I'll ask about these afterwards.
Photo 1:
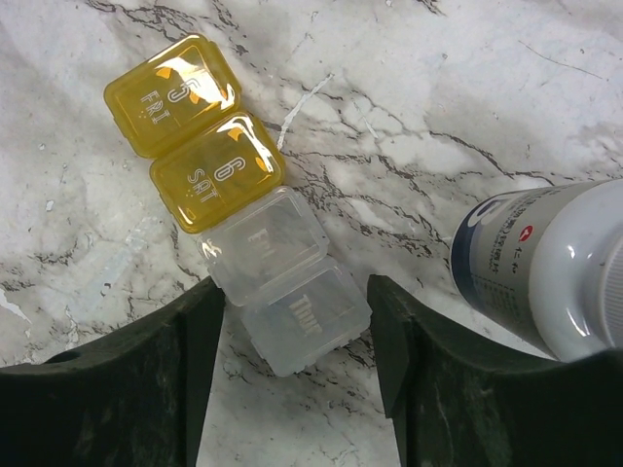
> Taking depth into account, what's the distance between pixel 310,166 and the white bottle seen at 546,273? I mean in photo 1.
My estimate is 9.1 cm.
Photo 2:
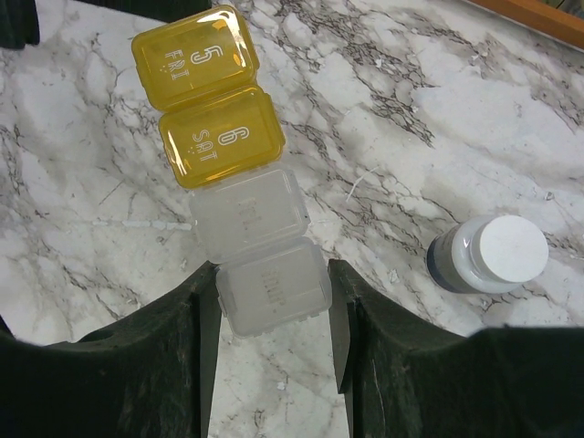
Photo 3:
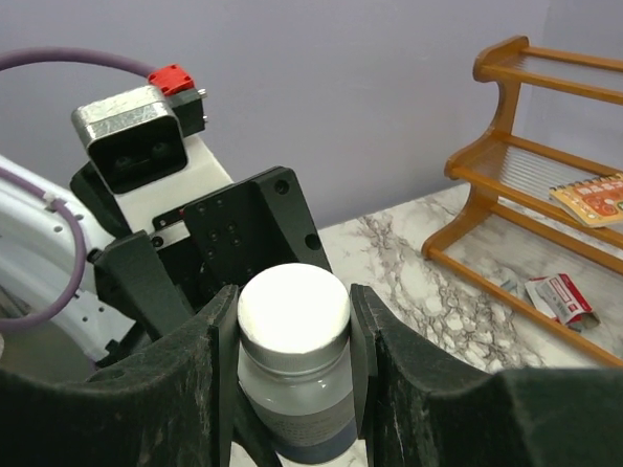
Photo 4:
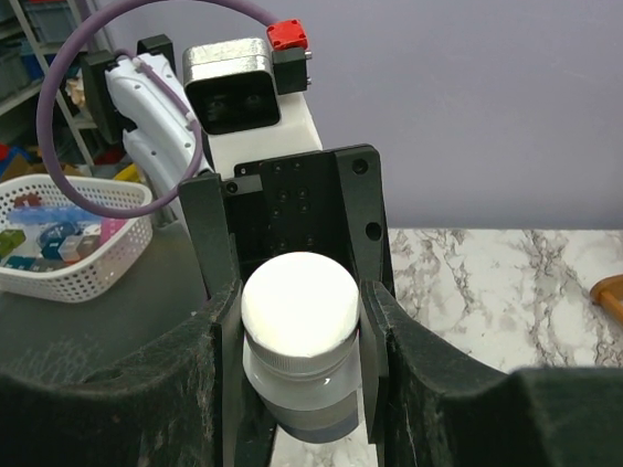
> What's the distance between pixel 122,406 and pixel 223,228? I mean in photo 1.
They're about 7.0 cm apart.
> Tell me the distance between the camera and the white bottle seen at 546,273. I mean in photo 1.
The depth is 8.7 cm.
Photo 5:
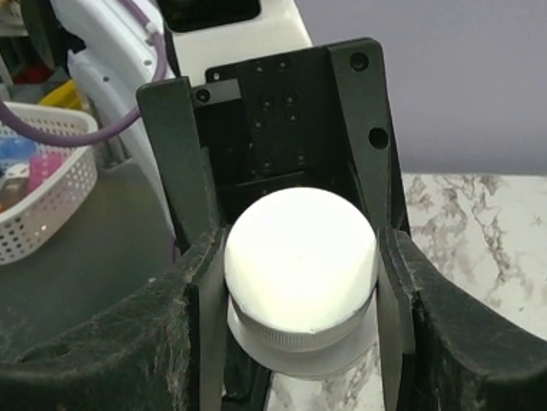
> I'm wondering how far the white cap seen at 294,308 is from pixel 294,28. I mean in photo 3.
Straight line: 57.2 cm.
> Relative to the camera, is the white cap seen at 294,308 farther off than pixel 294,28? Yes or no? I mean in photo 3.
no
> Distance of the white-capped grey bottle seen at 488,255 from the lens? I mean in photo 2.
About 20.0 cm.
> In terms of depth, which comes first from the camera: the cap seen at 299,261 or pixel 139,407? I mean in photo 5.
That would be pixel 139,407.
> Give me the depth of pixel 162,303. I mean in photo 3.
I'd say 18.6 cm.
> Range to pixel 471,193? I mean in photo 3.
Looks like 67.7 cm.
